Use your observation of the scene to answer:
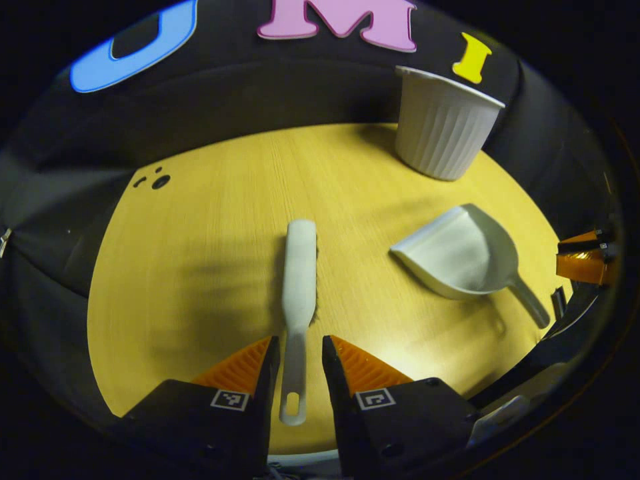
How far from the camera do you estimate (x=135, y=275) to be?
0.247m

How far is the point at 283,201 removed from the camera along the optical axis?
34.5cm

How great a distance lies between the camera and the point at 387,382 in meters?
0.084

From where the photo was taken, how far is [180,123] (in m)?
0.355

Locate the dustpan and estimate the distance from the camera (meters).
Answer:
(459, 254), 0.296 meters

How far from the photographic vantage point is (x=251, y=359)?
10.9 cm

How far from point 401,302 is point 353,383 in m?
0.191

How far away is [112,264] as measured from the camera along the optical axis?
254 millimetres

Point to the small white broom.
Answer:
(298, 273)

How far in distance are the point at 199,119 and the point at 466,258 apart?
63.9 centimetres

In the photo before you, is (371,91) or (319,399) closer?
(319,399)

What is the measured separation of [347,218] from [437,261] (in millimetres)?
161

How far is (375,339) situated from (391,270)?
107mm

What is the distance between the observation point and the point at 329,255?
0.949 ft

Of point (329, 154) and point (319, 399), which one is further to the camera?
point (329, 154)

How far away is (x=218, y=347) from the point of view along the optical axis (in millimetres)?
207

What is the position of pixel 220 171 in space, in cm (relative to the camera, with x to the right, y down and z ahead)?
(-20.4, -16.5, 39.0)

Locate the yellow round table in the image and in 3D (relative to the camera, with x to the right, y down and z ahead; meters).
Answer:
(203,267), at (-0.163, 0.044, 0.264)

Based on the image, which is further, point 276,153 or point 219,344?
point 276,153

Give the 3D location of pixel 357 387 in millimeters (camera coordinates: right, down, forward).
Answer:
(22, 83, 82)
